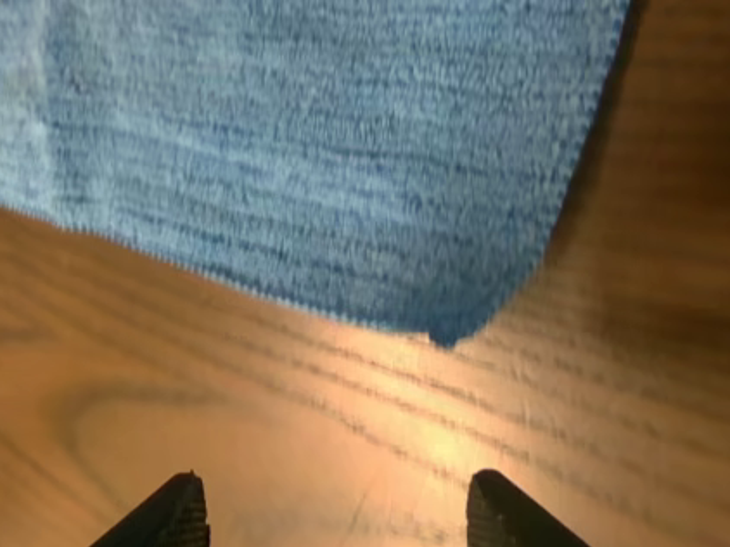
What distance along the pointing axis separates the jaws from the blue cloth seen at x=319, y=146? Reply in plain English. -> The approach depth from the fingertips to the blue cloth is about 2.6 inches.
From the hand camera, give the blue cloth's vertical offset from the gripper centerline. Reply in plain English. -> From the hand camera's perspective, the blue cloth is offset from the gripper centerline by 2.0 inches up.
